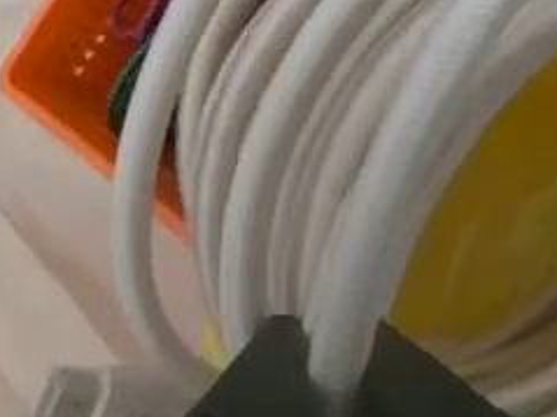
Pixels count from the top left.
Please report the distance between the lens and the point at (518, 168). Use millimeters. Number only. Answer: 234
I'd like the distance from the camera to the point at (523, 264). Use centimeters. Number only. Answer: 22.8
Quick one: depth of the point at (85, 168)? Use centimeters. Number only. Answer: 32.4
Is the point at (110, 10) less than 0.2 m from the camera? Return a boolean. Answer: False
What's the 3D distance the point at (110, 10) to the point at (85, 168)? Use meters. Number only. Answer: 0.088
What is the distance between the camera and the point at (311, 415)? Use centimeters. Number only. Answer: 9.0
